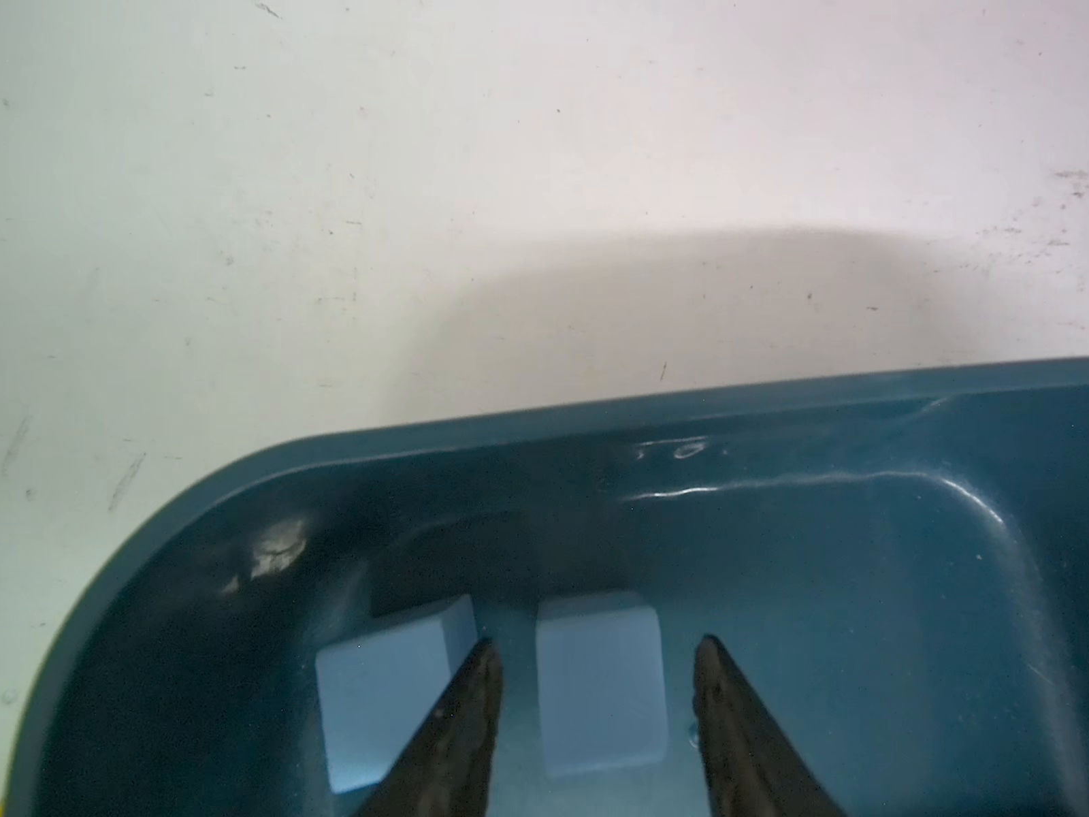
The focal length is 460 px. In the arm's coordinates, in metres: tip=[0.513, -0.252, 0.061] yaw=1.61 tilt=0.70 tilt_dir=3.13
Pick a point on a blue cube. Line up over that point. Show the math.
Blue cube: pixel (602, 694)
Going straight down, the gripper lands at: (598, 642)
Offset right in the picture ≈ 0.001 m
Offset up in the picture ≈ -0.011 m
Picture right, in the arm's axes = (cos(yaw), sin(yaw)) = (cos(1.61), sin(1.61)) = (-0.039, 0.999)
Picture up, in the arm's axes = (-sin(yaw), cos(yaw)) = (-0.999, -0.039)
Move = offset right · picture right + offset up · picture up = 0.001 · (-0.039, 0.999) + (-0.011) · (-0.999, -0.039) = (0.011, 0.001) m
Target = tip + move = (0.513, -0.252) + (0.011, 0.001) = (0.524, -0.251) m
Distance to move = √(0.011² + 0.001²) = 0.011 m
Lined up already (within 0.02 m)? 0.011 < 0.02, so yes
